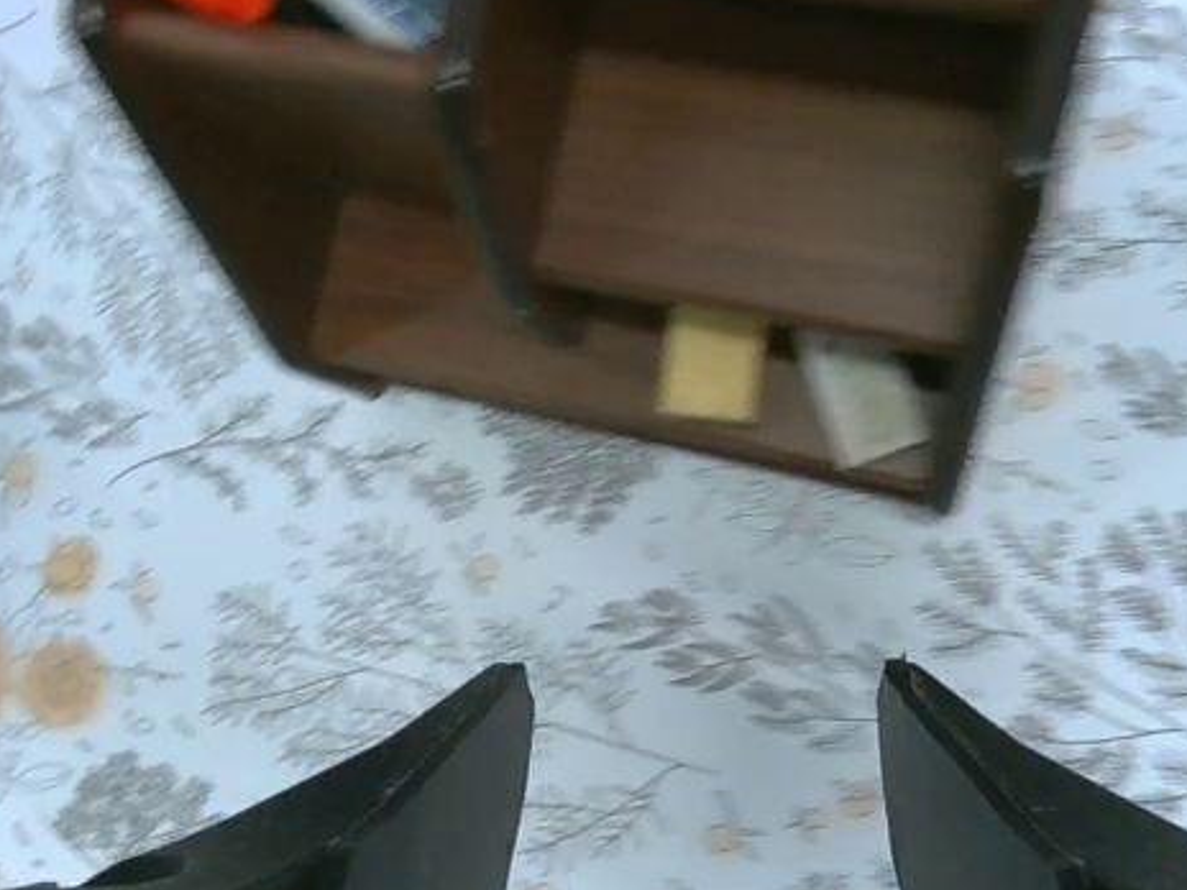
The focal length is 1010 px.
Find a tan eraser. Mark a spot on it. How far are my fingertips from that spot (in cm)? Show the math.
Where the fingertips would meet: at (702, 685), depth: about 14.9 cm
Tan eraser: at (712, 361), depth: about 24.0 cm
Ahead = object depth - fingertip depth = 24.0 - 14.9 = 9.1 cm
Right of the fingertips: about 0.1 cm
Down from the fingertips: about -6.5 cm
Distance = sqrt(ahead^2 + right^2 + down^2) = sqrt(9.1^2 + 0.1^2 + (-6.5)^2) = 11.2 cm
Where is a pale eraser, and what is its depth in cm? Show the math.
Position in the image: (860, 400)
Edges: (815, 406), (907, 373)
Span in the image = sqrt((907 - 815)^2 + (406 - 373)^2) = 98 px
Actual span: about 2.2 cm
Distance = focal length * actual span / span in the image = 1010 * 2.2 / 98 = 22.7 cm
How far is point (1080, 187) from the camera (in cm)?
28.5
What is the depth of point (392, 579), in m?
0.312
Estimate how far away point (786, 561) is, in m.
0.292
